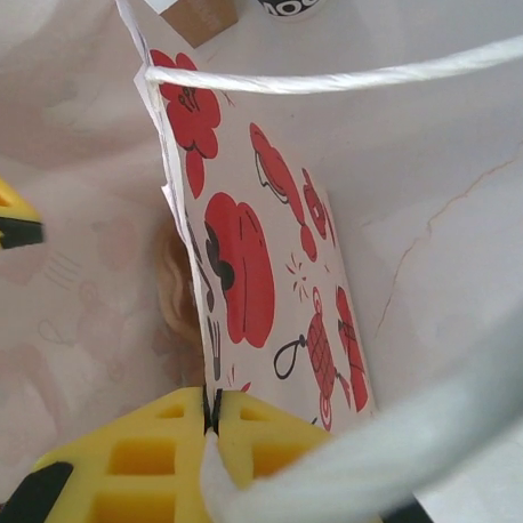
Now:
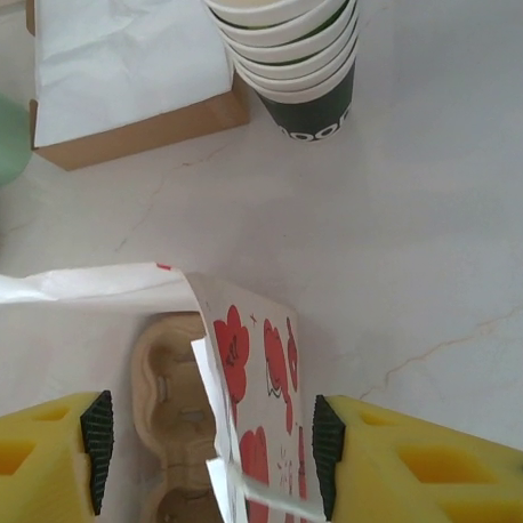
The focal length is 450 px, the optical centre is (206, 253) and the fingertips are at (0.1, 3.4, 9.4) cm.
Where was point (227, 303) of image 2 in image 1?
[174, 46]
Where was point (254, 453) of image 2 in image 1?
[238, 226]
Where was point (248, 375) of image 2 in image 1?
[221, 142]
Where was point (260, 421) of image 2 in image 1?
[249, 202]
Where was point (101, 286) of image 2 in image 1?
[19, 14]
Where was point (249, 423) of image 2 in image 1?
[225, 188]
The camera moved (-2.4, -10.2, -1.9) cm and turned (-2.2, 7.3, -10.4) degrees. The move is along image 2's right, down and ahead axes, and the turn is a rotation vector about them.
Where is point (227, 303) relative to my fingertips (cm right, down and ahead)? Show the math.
Same point in image 1: (174, 46)
Lens distortion: small
Without the rotation = (174, 46) rotated by (2.2, -7.3, 10.4) degrees = (156, 14)
Disparity in y = 14 - 303 = -289 px
Pixels from centre = 14 - 253 = -239 px
Depth = (focal length * move down - pixels from centre * move ahead) / disparity = (450 * (-10.2) - (-239) * (-1.9)) / (-289) = (-4590 - 454.1) / (-289) = -5044.1 / (-289) = 17.5 cm
Right of the camera = (x - centre x) * depth / focal length = (227 - 206) * 17.5 / 450 = 0.8 cm
Down from the camera = (y - centre y) * depth / focal length = (303 - 253) * 17.5 / 450 = 1.9 cm
Offset = (right, down, depth) - fingertips = (0.8, 1.9, 17.5) - (0.1, 3.4, 9.4) = (0.7, -1.5, 8.1) cm
If I closed now, would that point be between the fingertips? no
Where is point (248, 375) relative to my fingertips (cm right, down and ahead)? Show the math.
Same point in image 1: (221, 142)
Lens distortion: small
Without the rotation = (221, 142) rotated by (2.2, -7.3, 10.4) degrees = (185, 123)
Disparity in y = 123 - 375 = -252 px
Pixels from centre = 123 - 253 = -130 px
Depth = (focal length * move down - pixels from centre * move ahead) / disparity = (450 * (-10.2) - (-130) * (-1.9)) / (-252) = (-4590 - 247) / (-252) = -4837 / (-252) = 19.2 cm
Right of the camera = (x - centre x) * depth / focal length = (248 - 206) * 19.2 / 450 = 1.8 cm
Down from the camera = (y - centre y) * depth / focal length = (375 - 253) * 19.2 / 450 = 5.2 cm
Offset = (right, down, depth) - fingertips = (1.8, 5.2, 19.2) - (0.1, 3.4, 9.4) = (1.7, 1.8, 9.8) cm
If I closed now, would that point be between the fingertips? no
